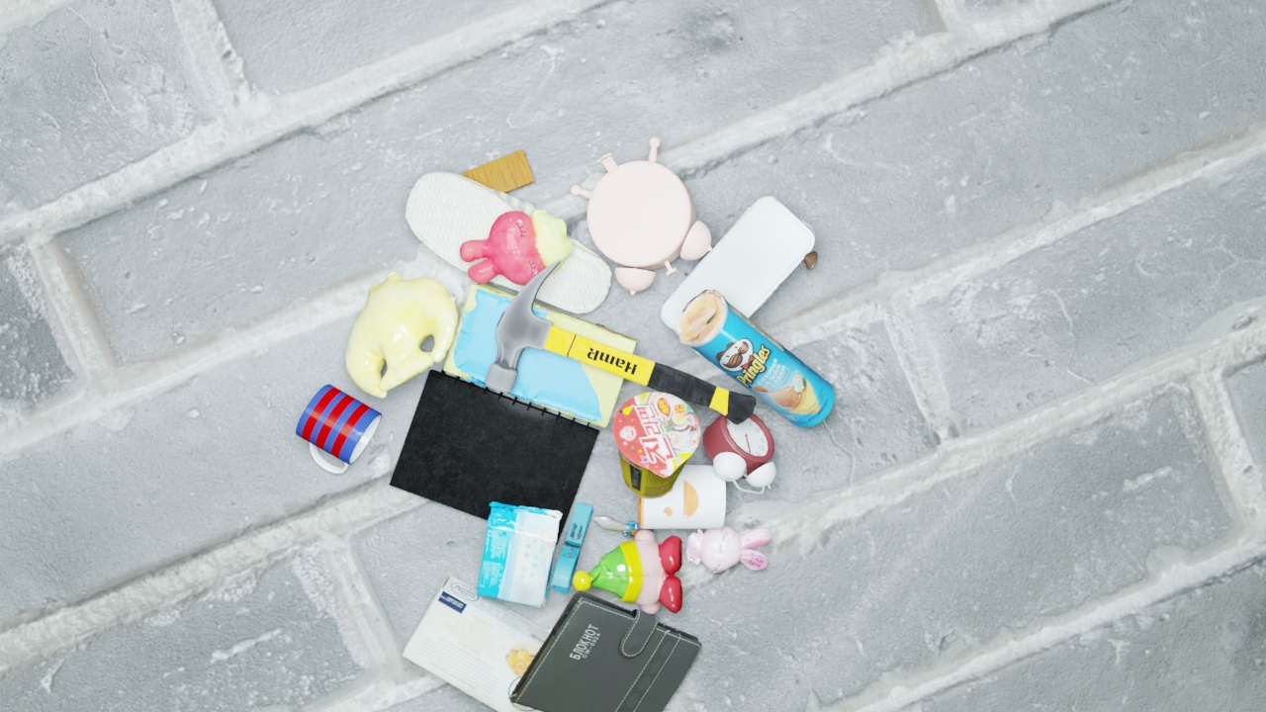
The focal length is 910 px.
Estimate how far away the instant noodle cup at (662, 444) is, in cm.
107.3
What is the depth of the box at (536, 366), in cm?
114.4
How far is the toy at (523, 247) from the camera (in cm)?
109.8
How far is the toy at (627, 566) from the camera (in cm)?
115.1
